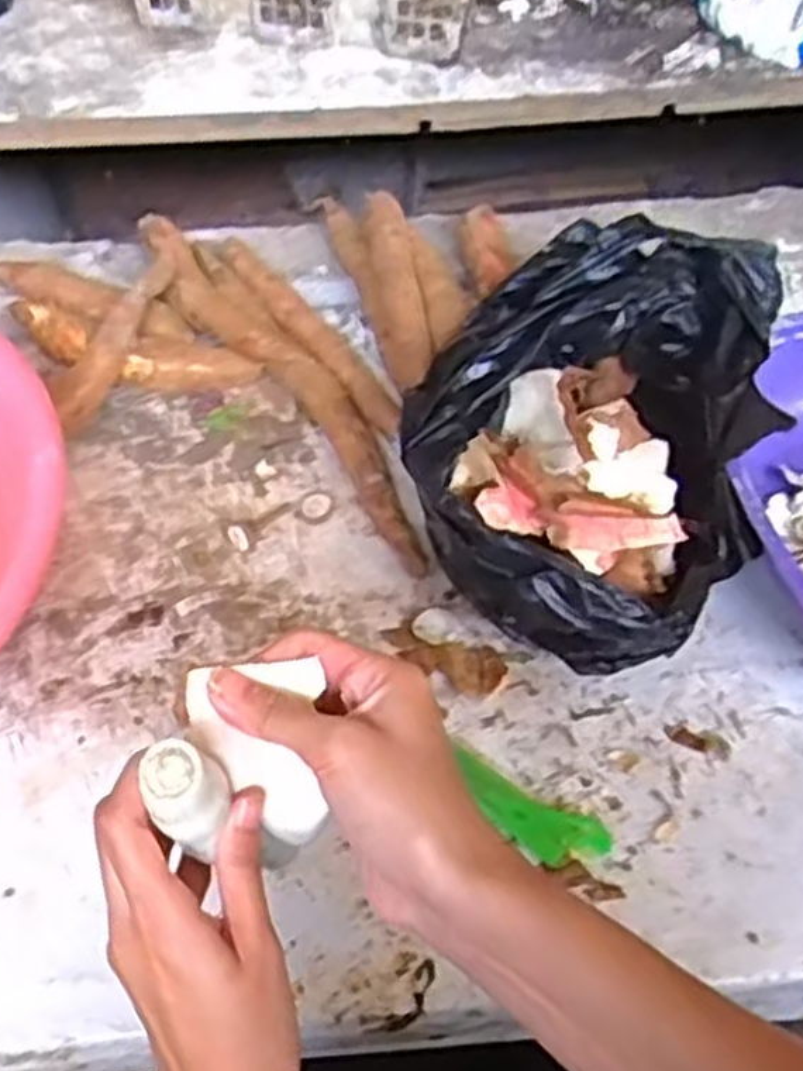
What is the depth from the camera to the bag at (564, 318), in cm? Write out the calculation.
Edge pixels: (589, 219), (589, 674)
Actual span across the view ≈ 28.1 cm
Span in the image = 674 - 219 = 455 px
Focal length ≈ 1050 px
Distance = focal length · actual span / span in the image = 1050 · 28.1 / 455 = 64.8 cm
